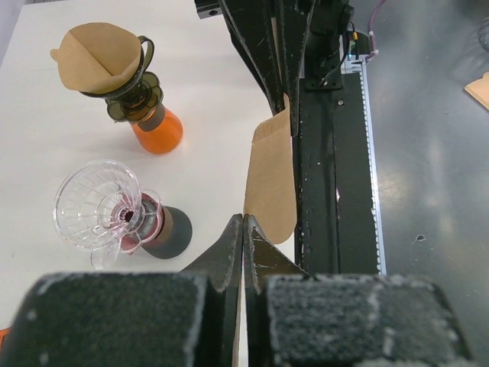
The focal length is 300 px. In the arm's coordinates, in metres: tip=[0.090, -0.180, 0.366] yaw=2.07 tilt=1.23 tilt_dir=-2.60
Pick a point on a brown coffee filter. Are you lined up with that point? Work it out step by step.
Brown coffee filter: pixel (97, 56)
Going straight down, the gripper lands at: (275, 271)
Offset right in the picture: about -0.232 m
Offset up in the picture: about 0.285 m
Picture right, in the arm's axes = (cos(yaw), sin(yaw)) = (cos(2.07), sin(2.07)) = (-0.479, 0.878)
Picture up, in the arm's axes = (-sin(yaw), cos(yaw)) = (-0.878, -0.479)
Move = offset right * picture right + offset up * picture up = -0.232 * (-0.479, 0.878) + 0.285 * (-0.878, -0.479) = (-0.139, -0.340) m
Goal = tip + move = (0.090, -0.180) + (-0.139, -0.340) = (-0.049, -0.520) m
Distance to move = sqrt((-0.139)^2 + (-0.340)^2) = 0.367 m
Lined up (within 0.02 m)? 0.367 >= 0.02, so no
